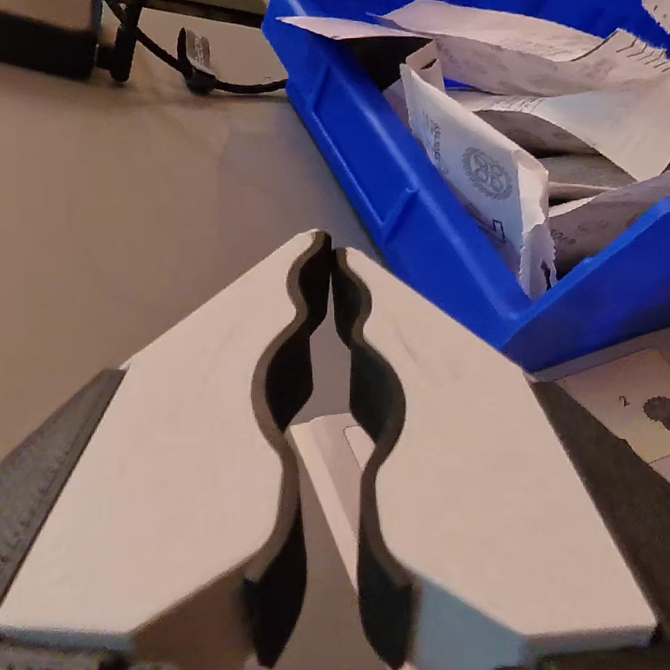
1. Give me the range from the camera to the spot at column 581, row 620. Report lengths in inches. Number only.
2.6
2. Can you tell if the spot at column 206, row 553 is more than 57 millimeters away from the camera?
yes
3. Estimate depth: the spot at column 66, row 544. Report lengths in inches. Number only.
2.9
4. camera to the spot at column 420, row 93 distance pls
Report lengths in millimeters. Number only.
231
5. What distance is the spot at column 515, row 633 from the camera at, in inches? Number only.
2.6
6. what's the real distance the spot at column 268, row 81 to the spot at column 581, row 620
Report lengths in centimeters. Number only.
32.9
